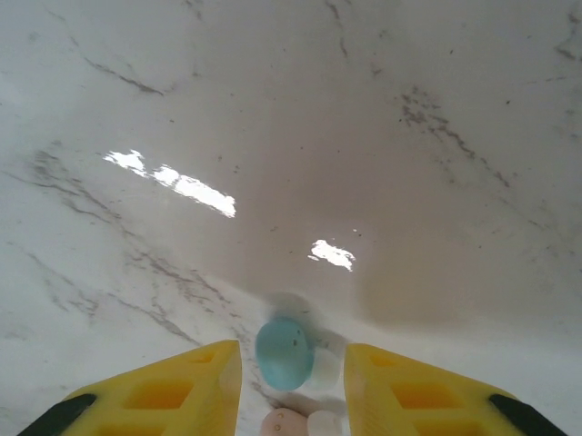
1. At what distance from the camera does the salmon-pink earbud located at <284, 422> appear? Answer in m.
Estimated at 0.119 m.
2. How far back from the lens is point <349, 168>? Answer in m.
Looks like 0.081 m.
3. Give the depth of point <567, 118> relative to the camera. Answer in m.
Point <567, 118> sits about 0.068 m away.
